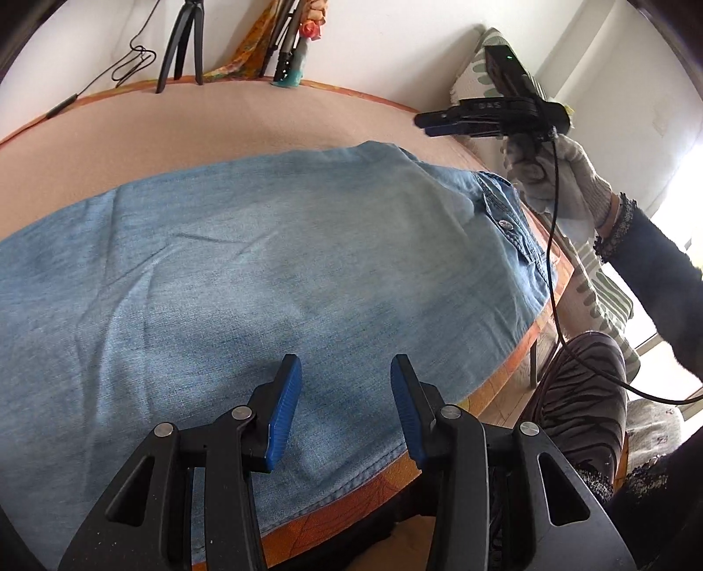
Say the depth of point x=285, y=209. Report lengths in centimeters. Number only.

18.3

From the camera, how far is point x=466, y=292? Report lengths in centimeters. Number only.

20.1

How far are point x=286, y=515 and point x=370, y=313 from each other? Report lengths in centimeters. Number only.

12.0

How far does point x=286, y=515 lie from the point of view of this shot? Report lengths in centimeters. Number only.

8.9

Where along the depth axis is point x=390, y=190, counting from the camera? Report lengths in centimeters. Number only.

23.0

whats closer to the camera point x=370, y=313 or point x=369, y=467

point x=369, y=467

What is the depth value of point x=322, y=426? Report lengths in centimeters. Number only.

11.8

